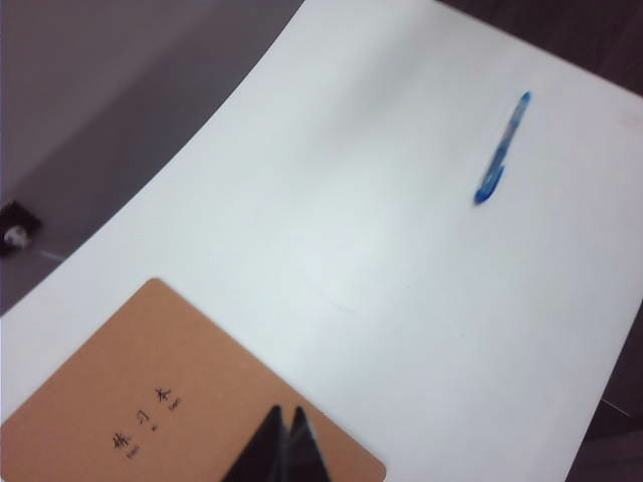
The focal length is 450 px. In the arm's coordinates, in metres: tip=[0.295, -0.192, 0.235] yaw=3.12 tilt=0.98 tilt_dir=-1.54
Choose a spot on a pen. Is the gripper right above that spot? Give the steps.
Pen: at (501, 149)
Where the gripper would land: (342, 462)
Offset right in the image ≈ 0.160 m
Offset up in the image ≈ 0.288 m
Image right, in the arm's axes = (cos(yaw), sin(yaw)) = (cos(3.12), sin(3.12)) = (-1.000, 0.022)
Image up, in the arm's axes = (-sin(yaw), cos(yaw)) = (-0.022, -1.000)
Move = offset right * image right + offset up * image up = 0.160 * (-1.000, 0.022) + 0.288 * (-0.022, -1.000) = (-0.166, -0.284) m
Goal = tip + move = (0.295, -0.192) + (-0.166, -0.284) = (0.129, -0.476) m
Length of the move = sqrt((-0.166)^2 + (-0.284)^2) = 0.329 m
Lined up (within 0.02 m)? 0.329 >= 0.02, so no
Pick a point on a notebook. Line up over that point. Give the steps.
Notebook: at (151, 382)
Where the gripper would land: (342, 462)
Offset right in the image ≈ -0.153 m
Offset up in the image ≈ 0.056 m
Image right, in the arm's axes = (cos(yaw), sin(yaw)) = (cos(3.12), sin(3.12)) = (-1.000, 0.022)
Image up, in the arm's axes = (-sin(yaw), cos(yaw)) = (-0.022, -1.000)
Move = offset right * image right + offset up * image up = -0.153 * (-1.000, 0.022) + 0.056 * (-0.022, -1.000) = (0.152, -0.059) m
Goal = tip + move = (0.295, -0.192) + (0.152, -0.059) = (0.447, -0.251) m
Length of the move = sqrt(0.152^2 + (-0.059)^2) = 0.163 m
Lined up before moving (within 0.02 m)? 0.163 >= 0.02, so no
